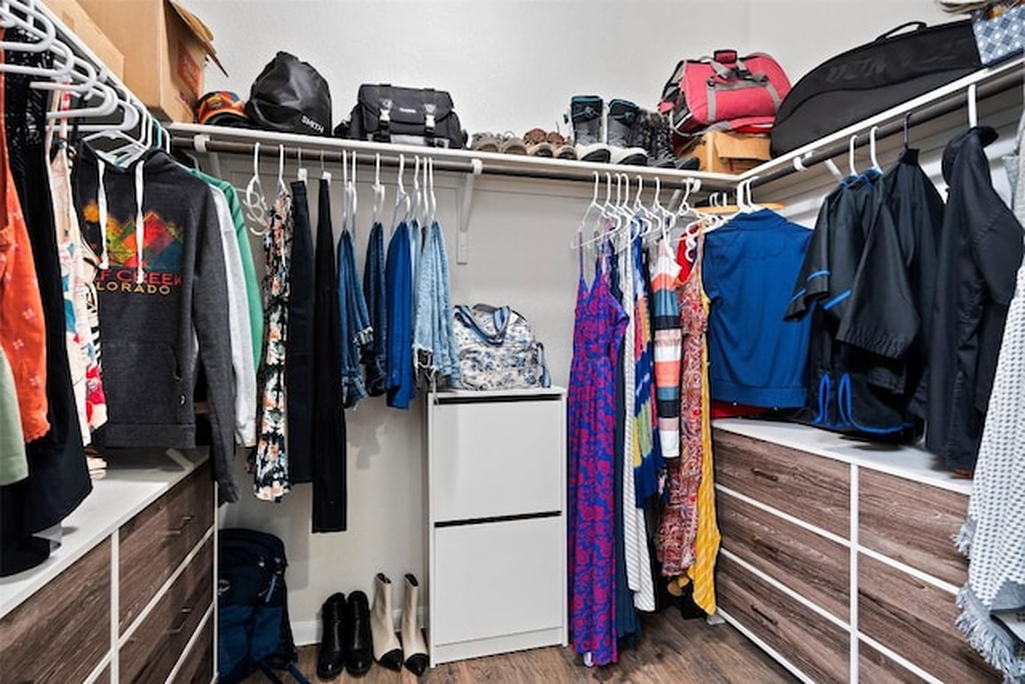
What's the depth of the metal closet rod at (455, 162) in this frame?
A: 14.84 m
B: 1.96 m
C: 7.56 m
D: 3.85 m
B: 1.96 m

how far is it the red duffel bag at (724, 92) to the metal closet rod at (455, 162)
A: 0.95 m
B: 0.21 m
C: 2.03 m
D: 0.45 m
A: 0.95 m

What distance is the red duffel bag at (724, 92) from the camera at?
A: 1.09 m
B: 2.14 m
B: 2.14 m

Which lies at the greater depth: point (143, 361) or the ankle boot at (412, 630)?
A: point (143, 361)
B: the ankle boot at (412, 630)
B: the ankle boot at (412, 630)

